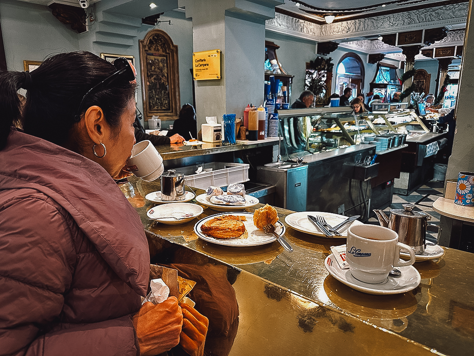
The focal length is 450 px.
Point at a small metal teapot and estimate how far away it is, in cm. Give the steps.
Pixel: (408, 226)
Endpoints: (374, 209), (437, 242)
Apparent size = sqrt((437 - 374)^2 + (242 - 209)^2) = 71 px
True size: about 13.9 cm
Depth = focal length * true size / apparent size = 450 * 13.9 / 71 = 88.1 cm
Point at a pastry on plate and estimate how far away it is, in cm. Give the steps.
Pixel: (224, 227)
Endpoints: (200, 228), (244, 225)
Apparent size = sqrt((244 - 200)^2 + (228 - 225)^2) = 44 px
True size: about 9.6 cm
Depth = focal length * true size / apparent size = 450 * 9.6 / 44 = 98.2 cm
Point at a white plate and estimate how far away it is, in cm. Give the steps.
Pixel: (378, 288)
Endpoints: (328, 271), (419, 284)
Apparent size = sqrt((419 - 328)^2 + (284 - 271)^2) = 92 px
True size: about 15.6 cm
Depth = focal length * true size / apparent size = 450 * 15.6 / 92 = 76.3 cm
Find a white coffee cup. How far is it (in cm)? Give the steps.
Pixel: (374, 252)
Endpoints: (345, 246), (414, 261)
Apparent size = sqrt((414 - 345)^2 + (261 - 246)^2) = 71 px
True size: about 11.7 cm
Depth = focal length * true size / apparent size = 450 * 11.7 / 71 = 74.2 cm
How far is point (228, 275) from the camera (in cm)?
85.8
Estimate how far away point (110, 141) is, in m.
0.809
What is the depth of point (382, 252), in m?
0.729
